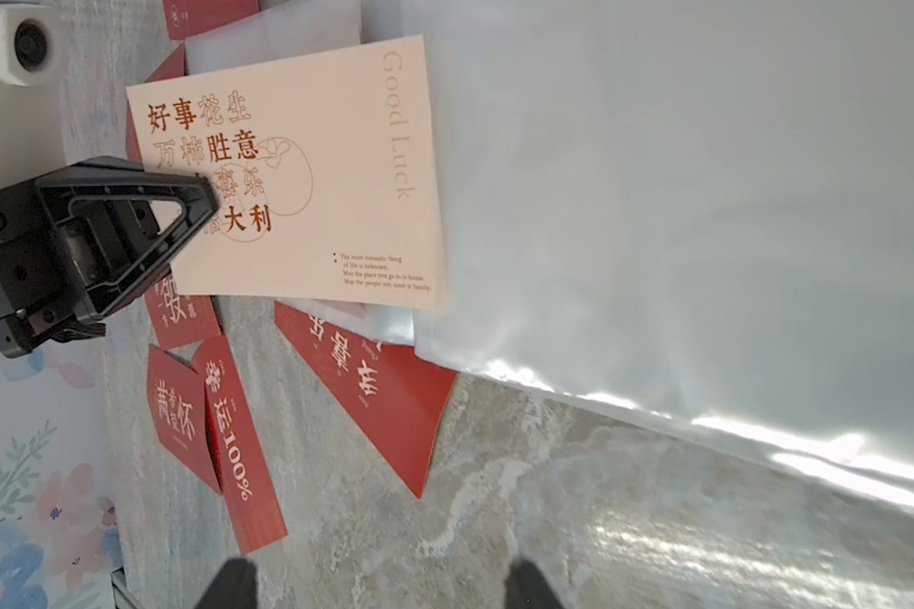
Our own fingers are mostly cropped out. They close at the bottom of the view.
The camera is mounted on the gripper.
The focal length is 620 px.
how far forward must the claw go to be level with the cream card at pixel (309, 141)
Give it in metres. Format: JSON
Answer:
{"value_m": 0.176}
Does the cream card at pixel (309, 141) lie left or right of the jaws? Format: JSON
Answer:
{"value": "left"}
